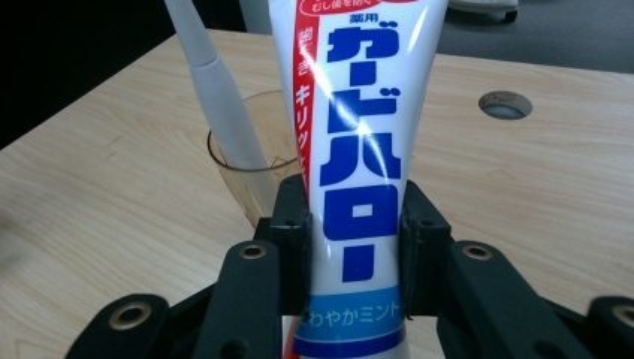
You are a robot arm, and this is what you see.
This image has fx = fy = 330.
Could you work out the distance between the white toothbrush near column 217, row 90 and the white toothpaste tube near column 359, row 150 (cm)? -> About 10.9cm
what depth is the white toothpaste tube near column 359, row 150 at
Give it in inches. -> About 3.3in
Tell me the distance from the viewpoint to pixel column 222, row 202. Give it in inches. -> About 11.9in
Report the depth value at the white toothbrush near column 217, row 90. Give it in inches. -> About 6.5in
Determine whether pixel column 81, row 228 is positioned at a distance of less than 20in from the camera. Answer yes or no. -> Yes
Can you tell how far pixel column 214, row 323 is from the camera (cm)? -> About 5.1cm
